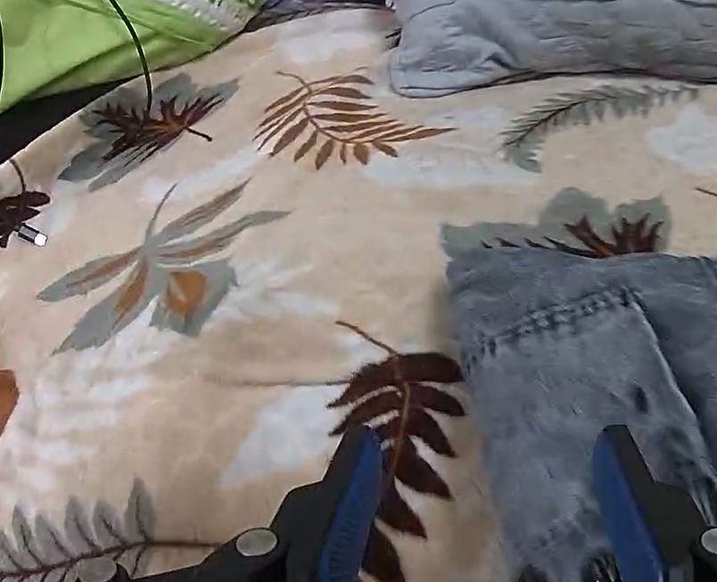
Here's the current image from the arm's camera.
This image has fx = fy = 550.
[request] How far from the camera would you say the leaf-patterned blanket located at (201, 328) is? Answer in a sentence.
[reply] The leaf-patterned blanket located at (201, 328) appears at a camera distance of 28.9 cm.
[request] The point at (236, 294) is how far from the camera? Answer in a sentence.
[reply] The point at (236, 294) appears at a camera distance of 30.3 cm.
[request] how far is it the point at (526, 514) to the leaf-patterned blanket located at (201, 328)
Answer in a sentence.
[reply] The segment joining the point at (526, 514) and the leaf-patterned blanket located at (201, 328) has a length of 19.4 cm.
[request] Could you estimate how far the point at (152, 234) is from the camera? Answer in a sentence.
[reply] The camera is separated from the point at (152, 234) by 36.0 cm.
[request] How far off is the point at (326, 503) from whoever took this picture? Answer in a sentence.
[reply] The estimated depth of the point at (326, 503) from the camera is 9.1 cm.
[request] What's the straight distance from the point at (243, 477) over to the point at (55, 254)? Answer in a sentence.
[reply] Between the point at (243, 477) and the point at (55, 254), the distance is 24.7 cm.
[request] What's the distance from my viewpoint to the point at (55, 254)? Answer in a sentence.
[reply] From the viewpoint of this photo, the point at (55, 254) is 36.4 cm away.
[request] The point at (526, 514) is how far from the camera? Answer in a sentence.
[reply] The depth of the point at (526, 514) is 16.7 cm.
